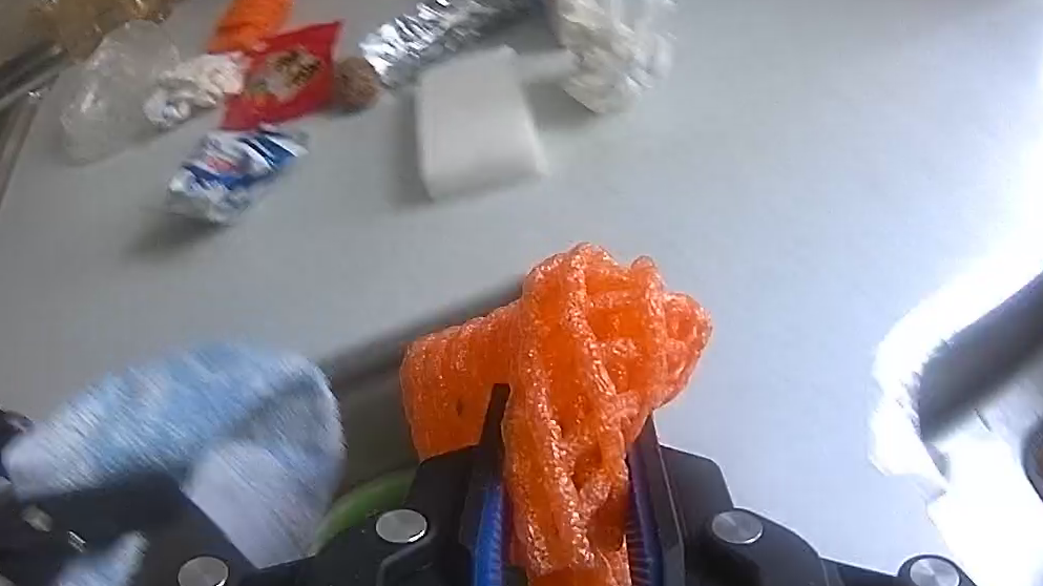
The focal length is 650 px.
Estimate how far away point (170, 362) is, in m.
0.16
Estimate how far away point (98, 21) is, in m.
0.56
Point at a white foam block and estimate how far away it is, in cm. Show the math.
Position in the image: (476, 137)
Endpoints: (417, 136), (528, 109)
Size in pixels = sqrt((528 - 417)**2 + (136 - 109)**2) = 114 px
Real size ~ 6.2 cm
Depth = focal length * real size / size in pixels = 650 * 6.2 / 114 = 35.4 cm
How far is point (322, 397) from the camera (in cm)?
17.8
